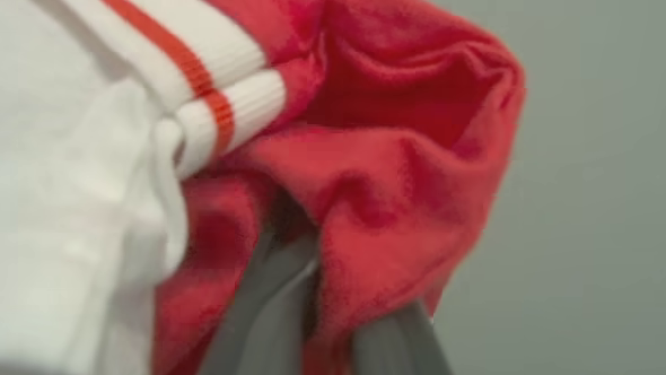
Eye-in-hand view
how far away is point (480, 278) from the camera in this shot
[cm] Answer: 62.8 centimeters.
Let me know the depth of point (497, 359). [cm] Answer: 66.2 centimeters.
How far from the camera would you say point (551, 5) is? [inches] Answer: 19.4 inches.
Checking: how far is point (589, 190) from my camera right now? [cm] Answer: 55.0 centimeters.
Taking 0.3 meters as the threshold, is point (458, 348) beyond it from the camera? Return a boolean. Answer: True
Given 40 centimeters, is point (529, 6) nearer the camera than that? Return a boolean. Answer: False
